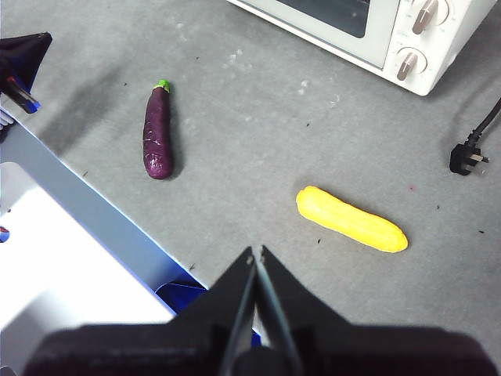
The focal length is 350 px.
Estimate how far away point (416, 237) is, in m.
0.41
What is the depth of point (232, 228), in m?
0.45
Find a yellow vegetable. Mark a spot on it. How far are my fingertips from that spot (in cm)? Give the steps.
Where the fingertips would meet: pixel (256, 255), depth: about 13.4 cm
Yellow vegetable: pixel (351, 218), depth: about 39.8 cm
Ahead = object depth - fingertip depth = 39.8 - 13.4 = 26.4 cm
Right of the fingertips: about 10.7 cm
Down from the fingertips: about 1.0 cm
Distance = sqrt(ahead^2 + right^2 + down^2) = sqrt(26.4^2 + 10.7^2 + 1.0^2) = 28.5 cm
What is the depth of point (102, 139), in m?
0.53
